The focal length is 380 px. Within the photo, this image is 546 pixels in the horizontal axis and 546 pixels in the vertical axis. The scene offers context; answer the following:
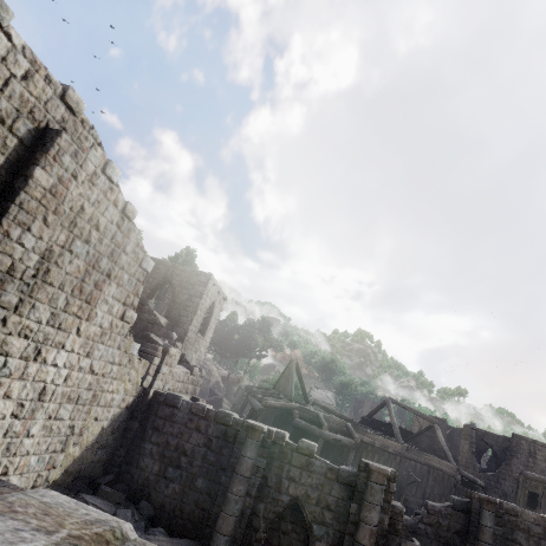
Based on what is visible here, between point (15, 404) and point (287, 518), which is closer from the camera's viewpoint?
point (15, 404)

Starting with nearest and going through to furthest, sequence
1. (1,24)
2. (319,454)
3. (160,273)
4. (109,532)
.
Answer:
(109,532)
(1,24)
(319,454)
(160,273)

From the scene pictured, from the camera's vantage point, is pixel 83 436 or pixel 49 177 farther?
pixel 83 436

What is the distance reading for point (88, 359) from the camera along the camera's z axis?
1238cm

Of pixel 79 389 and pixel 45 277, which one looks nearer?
pixel 45 277

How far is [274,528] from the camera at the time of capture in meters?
13.7

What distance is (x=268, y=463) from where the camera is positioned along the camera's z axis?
14318 mm

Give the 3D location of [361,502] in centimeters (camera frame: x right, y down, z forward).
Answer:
(311, 797, 1310)

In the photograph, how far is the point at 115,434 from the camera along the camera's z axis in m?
14.7

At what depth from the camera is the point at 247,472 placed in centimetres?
1391

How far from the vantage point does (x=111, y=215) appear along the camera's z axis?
1171 cm

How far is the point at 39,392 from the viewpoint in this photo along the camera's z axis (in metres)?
10.9

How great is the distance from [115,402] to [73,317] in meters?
4.56

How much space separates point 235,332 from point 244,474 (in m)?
58.7

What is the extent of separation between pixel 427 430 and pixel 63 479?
30.5m

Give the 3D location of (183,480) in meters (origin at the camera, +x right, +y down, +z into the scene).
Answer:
(-3.26, 7.76, 14.63)

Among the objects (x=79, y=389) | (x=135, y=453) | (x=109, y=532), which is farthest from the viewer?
(x=135, y=453)

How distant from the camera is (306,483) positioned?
545 inches

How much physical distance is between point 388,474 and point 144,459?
9.17m

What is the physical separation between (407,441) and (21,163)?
37834 mm

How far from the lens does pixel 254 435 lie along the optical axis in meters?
14.3

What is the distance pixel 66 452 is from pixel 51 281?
5835 millimetres

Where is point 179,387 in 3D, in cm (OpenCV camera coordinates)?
(-448, 556, 1899)
